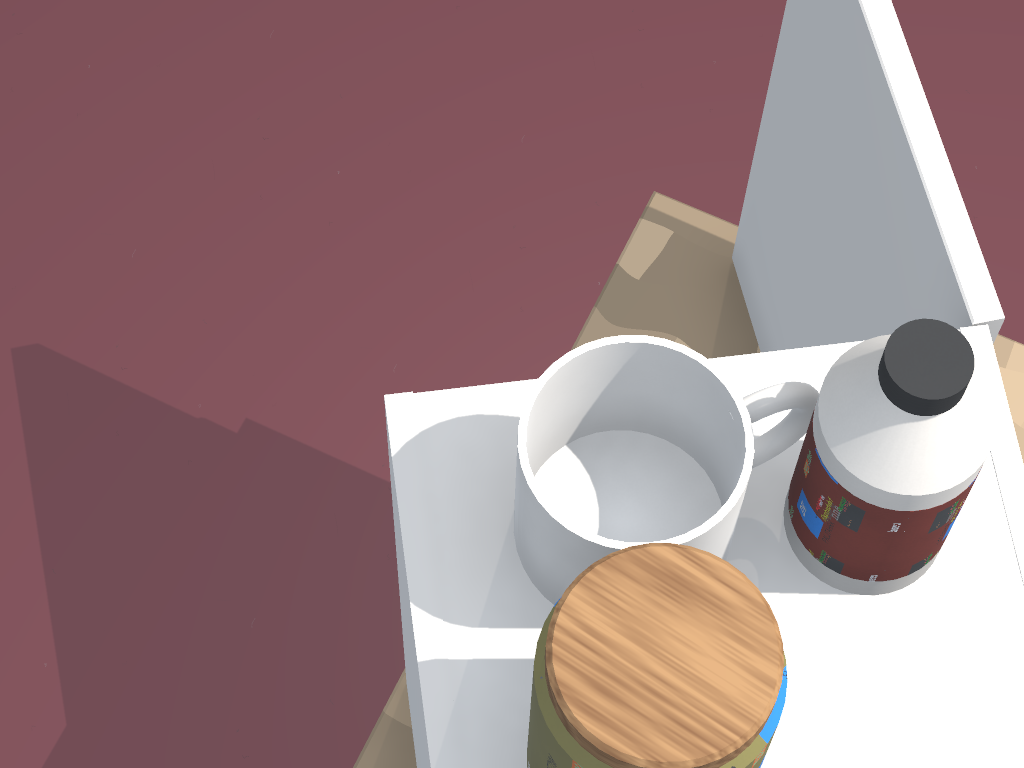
Q: depth from camera for the jar at (657, 666)
Report lengths in cm. Digits only.
A: 72.8
Q: depth from camera for the mug at (638, 454)
Report lengths in cm. Digits only.
A: 89.4
Q: depth from camera for the bottle at (889, 458)
Report lengths in cm. Digits only.
A: 78.0
Q: depth from camera for pixel (684, 723)
Report lengths in cm. Digits only.
A: 72.0
Q: depth from camera for pixel (21, 340)
Report lengths in cm. Digits only.
A: 206.9
Q: depth from camera for pixel (983, 36)
Report lengths in cm. Digits only.
A: 222.9
Q: If I'm looking through this camera, how far away is pixel (231, 204) in cm? Digits only.
A: 213.4
